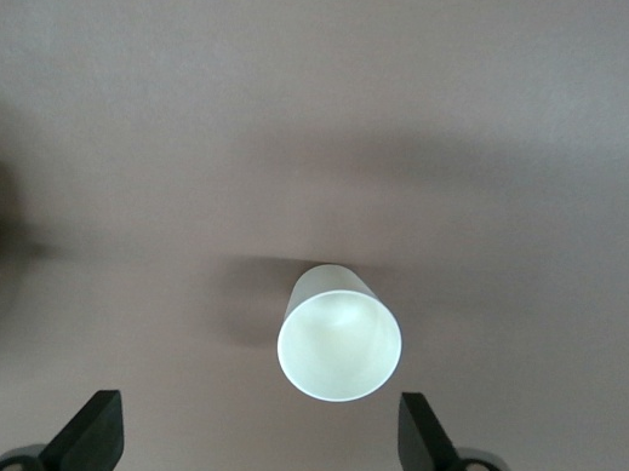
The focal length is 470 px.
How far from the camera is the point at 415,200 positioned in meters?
0.356

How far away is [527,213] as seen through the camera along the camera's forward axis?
36.4 centimetres

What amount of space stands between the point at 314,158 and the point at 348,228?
0.059 metres

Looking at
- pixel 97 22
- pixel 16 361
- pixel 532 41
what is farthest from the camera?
pixel 16 361

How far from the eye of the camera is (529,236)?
36.9cm

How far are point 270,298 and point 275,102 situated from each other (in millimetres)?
149

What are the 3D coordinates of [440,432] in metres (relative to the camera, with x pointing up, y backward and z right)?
(-0.052, -0.124, 0.033)

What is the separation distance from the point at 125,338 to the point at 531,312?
0.329m

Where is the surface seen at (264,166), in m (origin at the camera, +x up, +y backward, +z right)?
(0.050, -0.343, -0.037)

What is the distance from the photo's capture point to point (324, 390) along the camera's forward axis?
0.303 metres

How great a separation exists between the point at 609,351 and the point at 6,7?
20.67 inches

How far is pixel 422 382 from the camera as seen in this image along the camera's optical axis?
39.7 cm

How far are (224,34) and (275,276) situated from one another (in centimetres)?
17.9

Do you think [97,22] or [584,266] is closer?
[97,22]

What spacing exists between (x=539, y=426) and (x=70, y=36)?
48.3cm

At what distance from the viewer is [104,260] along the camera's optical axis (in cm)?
35.4

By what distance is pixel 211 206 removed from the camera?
348 mm

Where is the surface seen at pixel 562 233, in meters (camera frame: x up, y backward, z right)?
(0.002, -0.370, 0.190)

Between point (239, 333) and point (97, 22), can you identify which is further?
point (239, 333)

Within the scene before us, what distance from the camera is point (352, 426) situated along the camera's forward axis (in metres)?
0.405

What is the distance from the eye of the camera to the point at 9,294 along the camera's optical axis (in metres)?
0.356

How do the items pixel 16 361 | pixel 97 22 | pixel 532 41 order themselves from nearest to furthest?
pixel 97 22, pixel 532 41, pixel 16 361

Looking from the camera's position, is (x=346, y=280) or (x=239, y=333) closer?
(x=346, y=280)
